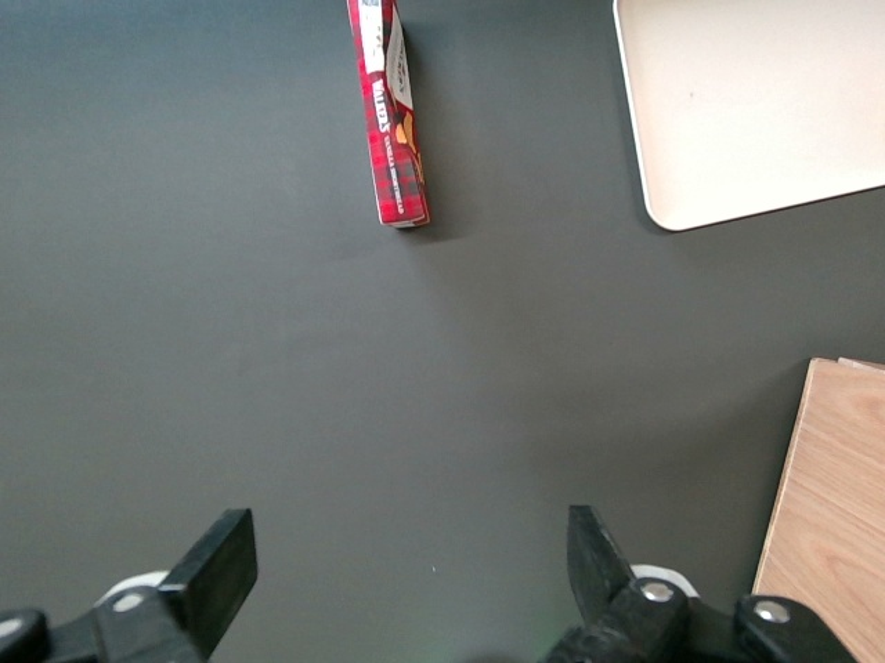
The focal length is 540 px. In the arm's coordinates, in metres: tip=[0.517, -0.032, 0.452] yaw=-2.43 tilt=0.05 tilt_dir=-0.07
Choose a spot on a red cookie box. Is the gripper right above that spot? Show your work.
Red cookie box: pixel (392, 119)
Where the gripper would land: (447, 334)
Offset right in the image ≈ -0.043 m
Offset up in the image ≈ 0.203 m
Image right, in the arm's axes = (cos(yaw), sin(yaw)) = (cos(-2.43), sin(-2.43)) = (-0.757, -0.653)
Image up, in the arm's axes = (-sin(yaw), cos(yaw)) = (0.653, -0.757)
Move = offset right × image right + offset up × image up = -0.043 × (-0.757, -0.653) + 0.203 × (0.653, -0.757) = (0.165, -0.126) m
New position = tip + move = (0.517, -0.032) + (0.165, -0.126) = (0.682, -0.158) m
Distance to move = √(0.165² + (-0.126)²) = 0.208 m
Lined up (within 0.02 m)? 0.208 ≥ 0.02, so no
